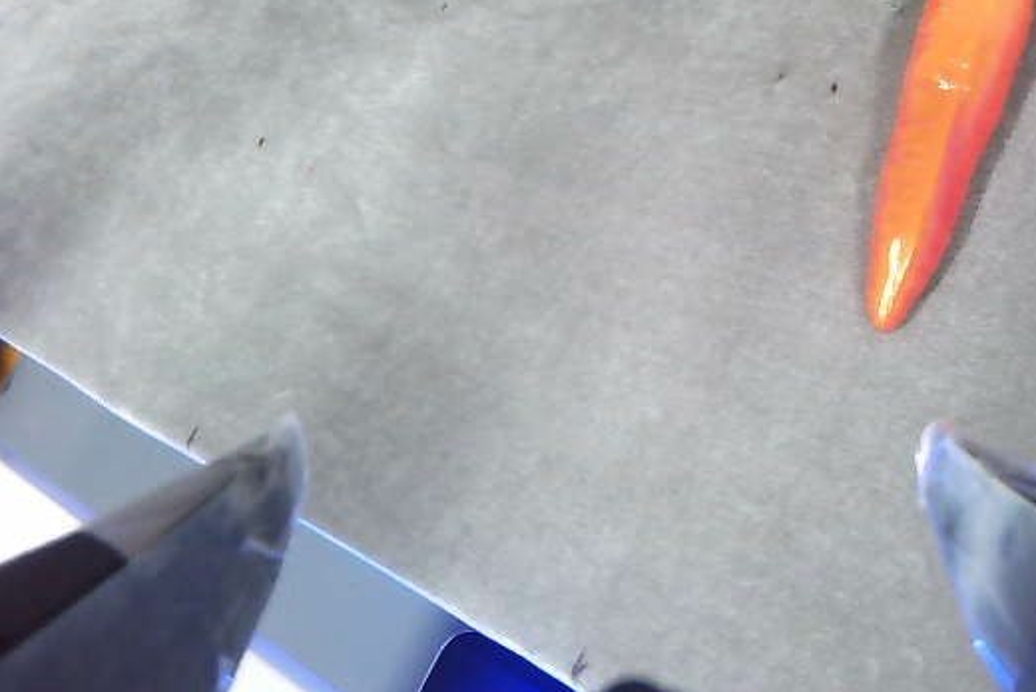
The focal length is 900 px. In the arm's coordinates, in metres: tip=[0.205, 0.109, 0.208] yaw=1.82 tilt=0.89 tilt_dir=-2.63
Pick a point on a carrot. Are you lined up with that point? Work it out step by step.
Carrot: at (941, 140)
Where the gripper would land if it went straight down: (792, 615)
Offset right in the image ~ 0.071 m
Offset up in the image ~ 0.152 m
Image right, in the arm's axes = (cos(yaw), sin(yaw)) = (cos(1.82), sin(1.82)) = (-0.247, 0.969)
Image up, in the arm's axes = (-sin(yaw), cos(yaw)) = (-0.969, -0.247)
Move = offset right * image right + offset up * image up = 0.071 * (-0.247, 0.969) + 0.152 * (-0.969, -0.247) = (-0.165, 0.031) m
New position = tip + move = (0.205, 0.109) + (-0.165, 0.031) = (0.040, 0.140) m
Length of the move = sqrt((-0.165)**2 + 0.031**2) = 0.168 m
Lined up (within 0.02 m)? 0.168 >= 0.02, so no
